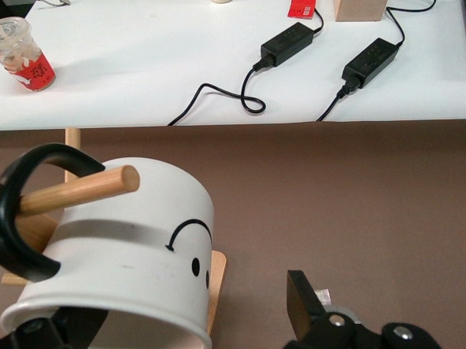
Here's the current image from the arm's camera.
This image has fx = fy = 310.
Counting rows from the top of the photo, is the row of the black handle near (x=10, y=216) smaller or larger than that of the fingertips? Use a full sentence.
The row number is smaller for the black handle near (x=10, y=216).
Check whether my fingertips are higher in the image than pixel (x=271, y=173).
No.
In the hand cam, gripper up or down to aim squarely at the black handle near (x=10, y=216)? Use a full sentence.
In the wrist camera frame, the gripper points at the black handle near (x=10, y=216) by going up.
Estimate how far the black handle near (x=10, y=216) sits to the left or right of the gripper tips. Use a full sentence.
The sideways correction needed to align the end effector with the black handle near (x=10, y=216) is 6.9 cm left.
